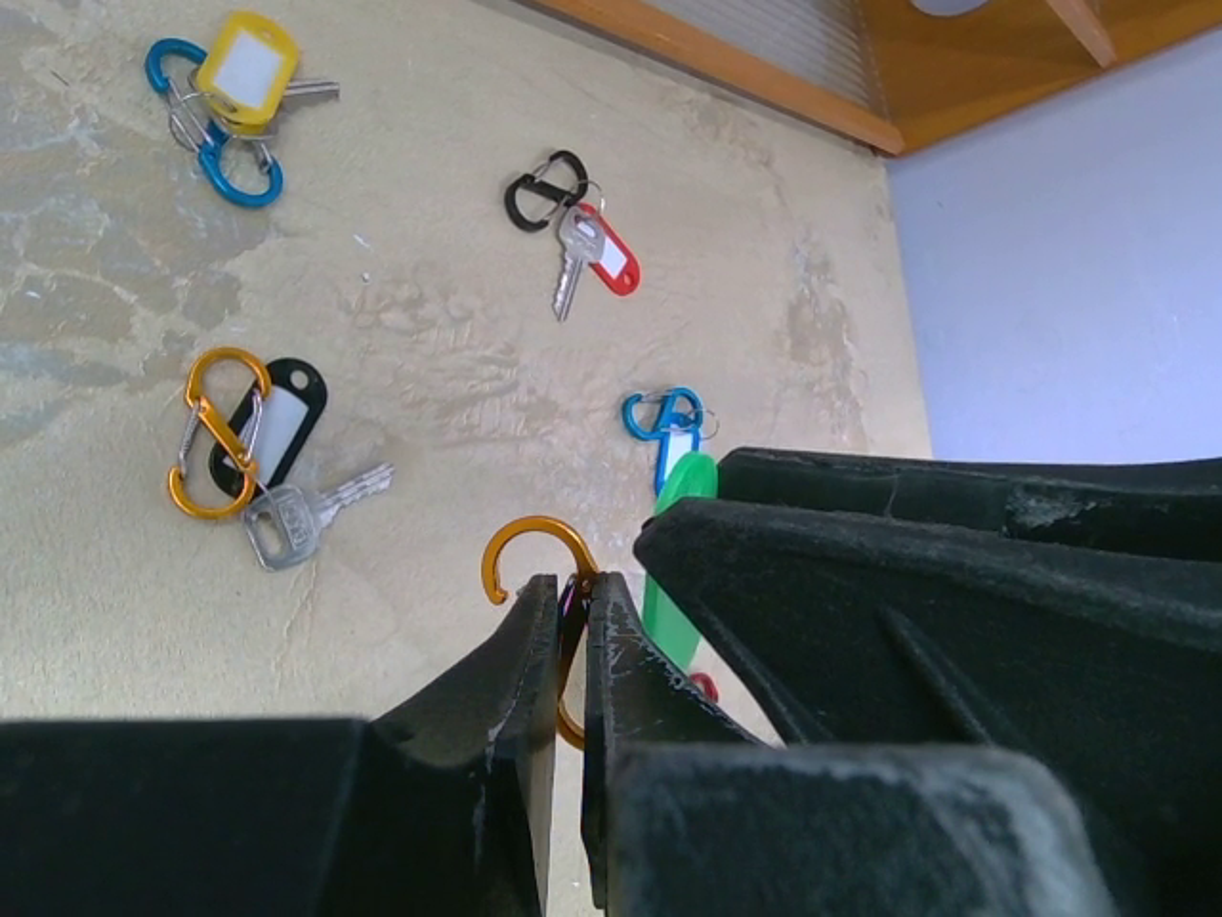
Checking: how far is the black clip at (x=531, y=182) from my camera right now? 31.2 centimetres
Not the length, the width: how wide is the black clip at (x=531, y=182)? 1.9 centimetres
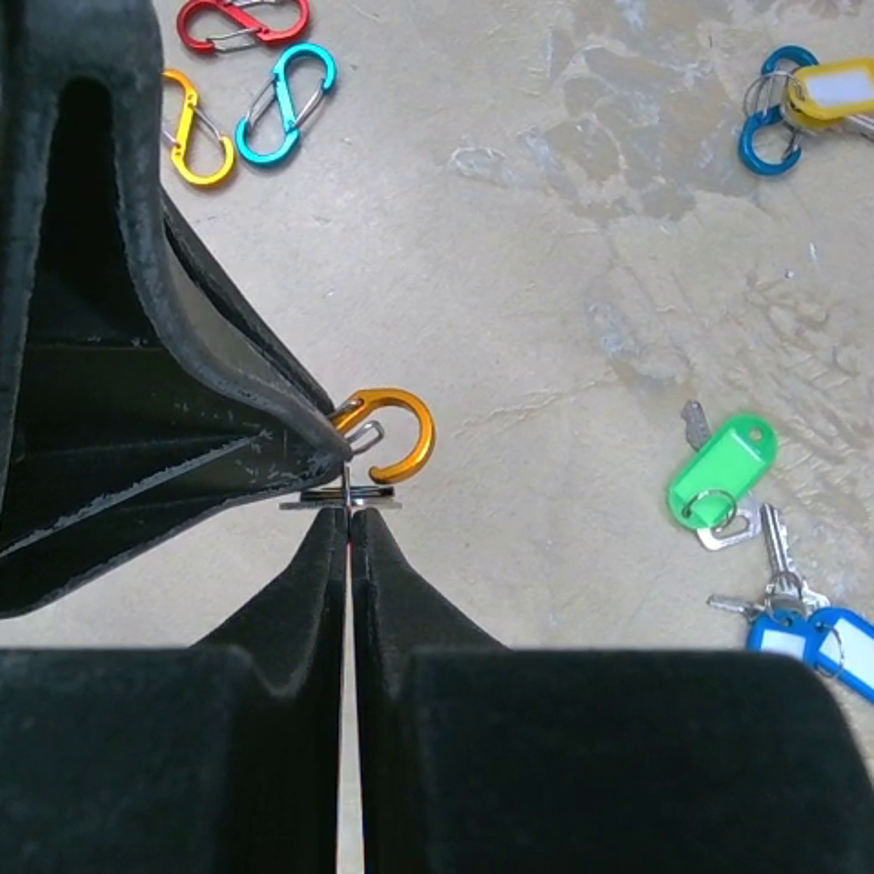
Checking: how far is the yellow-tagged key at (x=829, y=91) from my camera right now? 25.8 centimetres
